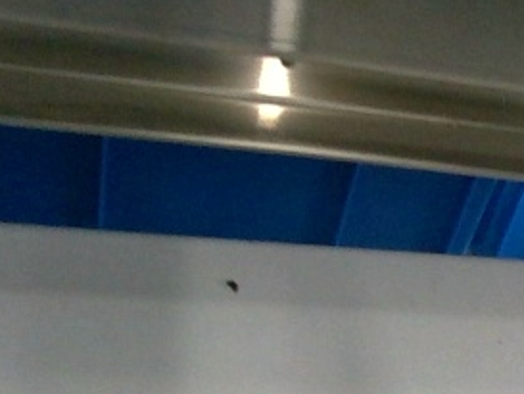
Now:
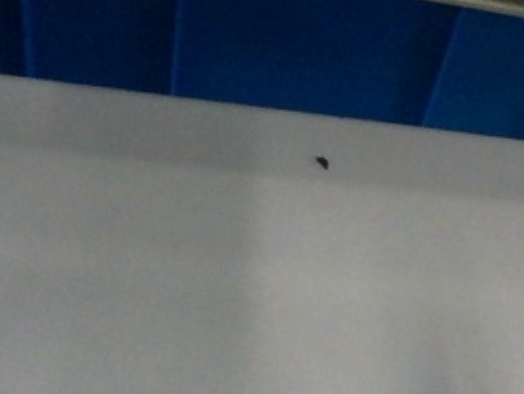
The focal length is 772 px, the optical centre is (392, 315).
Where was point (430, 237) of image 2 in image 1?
[331, 349]
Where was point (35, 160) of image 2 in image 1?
out of view
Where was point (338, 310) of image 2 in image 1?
out of view
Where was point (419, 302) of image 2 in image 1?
out of view
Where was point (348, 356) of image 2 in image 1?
out of view
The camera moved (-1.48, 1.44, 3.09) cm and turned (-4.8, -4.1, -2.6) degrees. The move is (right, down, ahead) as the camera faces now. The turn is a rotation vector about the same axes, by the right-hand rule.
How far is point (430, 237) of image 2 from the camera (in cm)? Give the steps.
Match in image 1: (331, 349)
Lens distortion: small
Corrected for the turn = (331, 349) rotated by (4.8, 4.1, 2.6) degrees = (386, 283)
Shift in y = 283 - 237 = 46 px
Pixels from centre = 283 - 315 = -32 px
Depth = (focal length * move down - pixels from centre * move ahead) / shift = (772 * 1.44 - (-32) * 3.09) / 46 = (1111.68 - (-98.88)) / 46 = 1210.56 / 46 = 26.3 cm
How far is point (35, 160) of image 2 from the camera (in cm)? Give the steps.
Match in image 1: out of view, so can't triangulate
Depth ~ 23.9 cm
